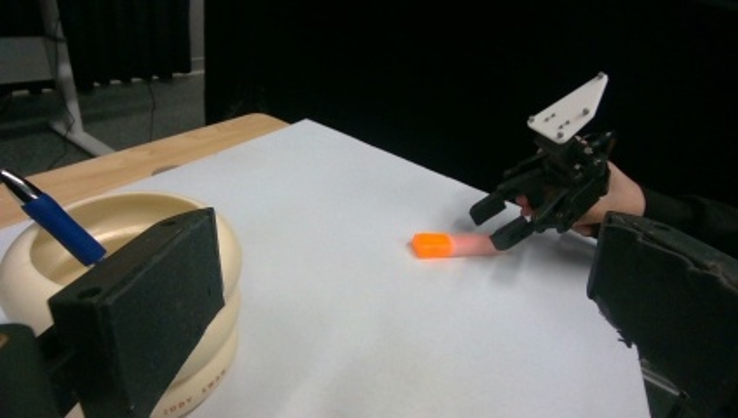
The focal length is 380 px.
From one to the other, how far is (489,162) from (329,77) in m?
0.621

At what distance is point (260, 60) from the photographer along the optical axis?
1432 mm

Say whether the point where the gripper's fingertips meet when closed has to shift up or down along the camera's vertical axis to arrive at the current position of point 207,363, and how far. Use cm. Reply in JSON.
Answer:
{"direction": "down", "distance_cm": 7.8}

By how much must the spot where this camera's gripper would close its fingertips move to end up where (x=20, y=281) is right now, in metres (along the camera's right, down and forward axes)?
(-0.154, 0.022, 0.042)

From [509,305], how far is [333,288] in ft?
0.552

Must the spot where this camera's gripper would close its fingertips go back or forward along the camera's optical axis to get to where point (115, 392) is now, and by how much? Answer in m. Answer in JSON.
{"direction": "back", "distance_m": 0.055}

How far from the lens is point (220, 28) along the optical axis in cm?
132.4

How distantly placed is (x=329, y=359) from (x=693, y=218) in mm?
422

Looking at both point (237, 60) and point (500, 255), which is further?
point (237, 60)

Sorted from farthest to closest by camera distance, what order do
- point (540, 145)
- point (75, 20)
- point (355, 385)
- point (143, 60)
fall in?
point (143, 60) > point (75, 20) > point (540, 145) > point (355, 385)

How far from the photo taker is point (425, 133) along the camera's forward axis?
121.6cm

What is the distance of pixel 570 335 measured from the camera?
0.341 metres

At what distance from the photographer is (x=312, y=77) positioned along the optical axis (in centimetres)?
135.6

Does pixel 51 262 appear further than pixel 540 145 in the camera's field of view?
No

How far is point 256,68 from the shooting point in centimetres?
143.9

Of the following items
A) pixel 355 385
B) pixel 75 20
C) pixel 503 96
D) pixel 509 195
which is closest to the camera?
pixel 355 385

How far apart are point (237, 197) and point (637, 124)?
990mm

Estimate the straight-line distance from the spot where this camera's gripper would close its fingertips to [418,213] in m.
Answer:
0.352

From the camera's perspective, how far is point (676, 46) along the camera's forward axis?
852 mm

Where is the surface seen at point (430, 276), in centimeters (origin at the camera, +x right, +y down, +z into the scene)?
(6.0, 6.5, 36.8)

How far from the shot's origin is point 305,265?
13.47 inches

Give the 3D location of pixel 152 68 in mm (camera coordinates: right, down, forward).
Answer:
(-1266, -822, 2194)

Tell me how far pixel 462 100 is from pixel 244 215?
2.979 feet

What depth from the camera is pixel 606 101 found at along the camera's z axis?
0.954 meters

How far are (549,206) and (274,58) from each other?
129.4cm

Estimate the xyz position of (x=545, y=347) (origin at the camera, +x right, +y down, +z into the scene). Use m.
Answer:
(0.152, 0.118, 0.323)

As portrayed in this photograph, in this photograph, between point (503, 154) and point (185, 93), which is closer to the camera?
point (503, 154)
